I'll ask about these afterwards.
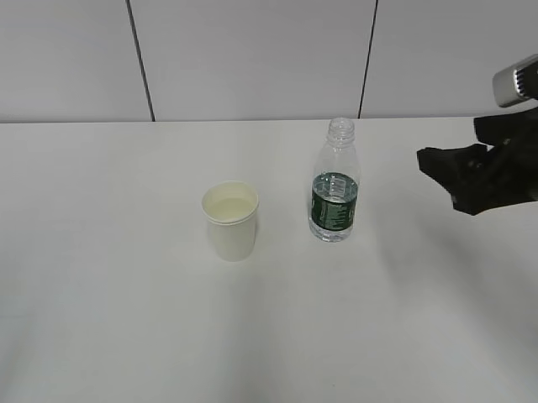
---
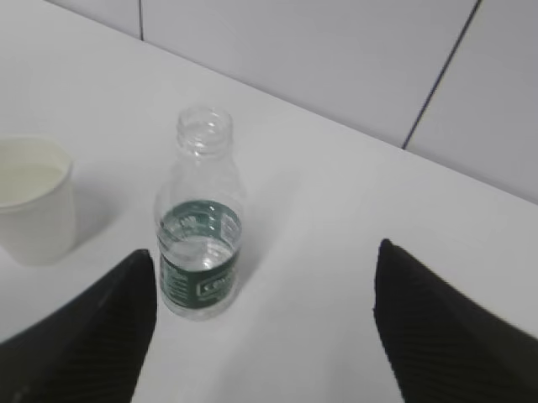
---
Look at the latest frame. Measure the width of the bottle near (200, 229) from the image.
2.2 inches
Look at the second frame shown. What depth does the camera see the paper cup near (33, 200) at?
11.1 inches
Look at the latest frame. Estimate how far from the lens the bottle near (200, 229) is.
10.1 inches
